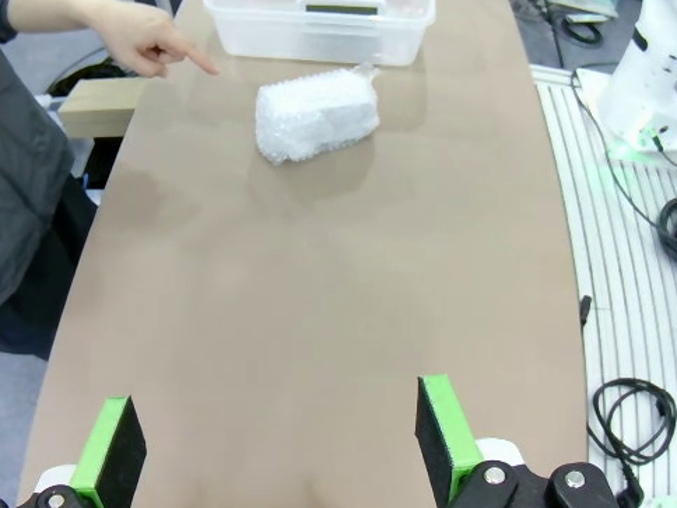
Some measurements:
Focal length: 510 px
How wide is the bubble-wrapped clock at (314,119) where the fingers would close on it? approximately 10 cm
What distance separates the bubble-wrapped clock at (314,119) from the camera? approximately 58 cm
